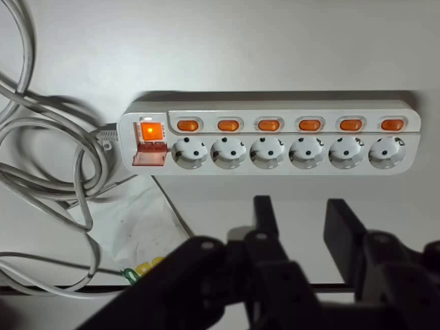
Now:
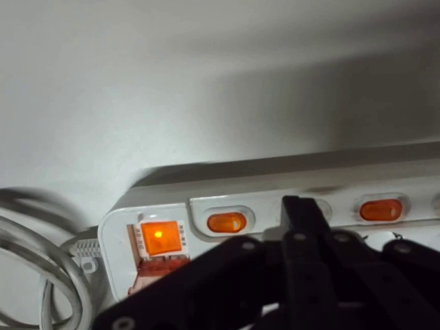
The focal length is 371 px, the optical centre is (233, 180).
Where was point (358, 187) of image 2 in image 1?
[257, 112]
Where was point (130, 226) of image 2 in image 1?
[134, 123]
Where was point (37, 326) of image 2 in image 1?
[70, 182]
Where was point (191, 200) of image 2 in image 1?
[169, 111]
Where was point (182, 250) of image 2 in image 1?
[162, 139]
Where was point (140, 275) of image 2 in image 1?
[138, 151]
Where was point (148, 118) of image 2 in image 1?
[146, 61]
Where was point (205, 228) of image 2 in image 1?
[176, 128]
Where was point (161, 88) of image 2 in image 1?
[155, 44]
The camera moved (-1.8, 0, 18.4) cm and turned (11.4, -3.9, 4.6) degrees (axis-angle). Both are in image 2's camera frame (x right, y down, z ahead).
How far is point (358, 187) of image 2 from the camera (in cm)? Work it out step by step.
Same point in image 1: (257, 112)
Lens distortion: small
With the camera's turn undone = (257, 112) rotated by (-11.4, 3.9, -4.6) degrees = (279, 184)
Shift in x = 279 - 358 = -79 px
Pixels from centre = 279 - 233 = 46 px
Depth = (focal length * move right - pixels from centre * move ahead) / shift = (371 * (-1.8) - 46 * 18.4) / (-79) = (-667.8 - 846.4) / (-79) = -1514.2 / (-79) = 19.2 cm
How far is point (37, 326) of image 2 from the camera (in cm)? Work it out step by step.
Same point in image 1: (70, 182)
Lens distortion: small
With the camera's turn undone = (70, 182) rotated by (-11.4, 3.9, -4.6) degrees = (99, 268)
Shift in x = 99 - 37 = 62 px
Pixels from centre = 99 - 233 = -134 px
Depth = (focal length * move right - pixels from centre * move ahead) / shift = (371 * (-1.8) - (-134) * 18.4) / 62 = (-667.8 - (-2465.6)) / 62 = 1797.8 / 62 = 29.0 cm
